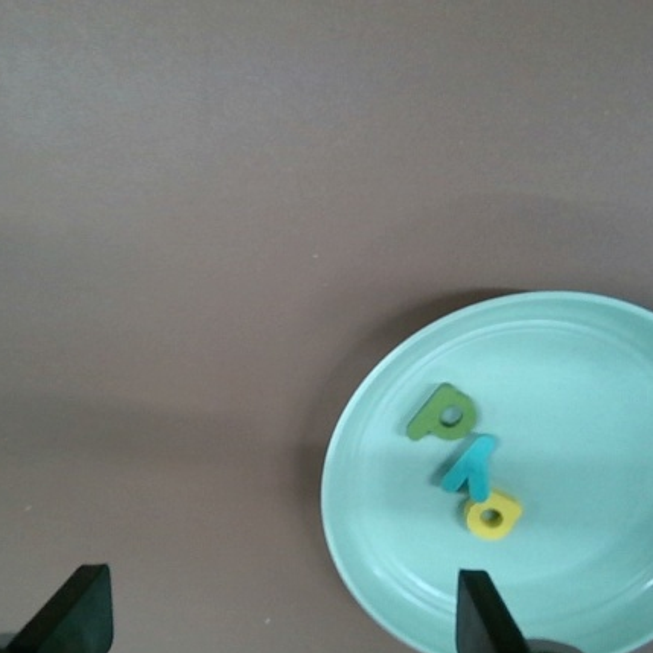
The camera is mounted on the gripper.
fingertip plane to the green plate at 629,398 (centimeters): 11.7
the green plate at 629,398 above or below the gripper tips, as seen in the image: above
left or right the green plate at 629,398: right
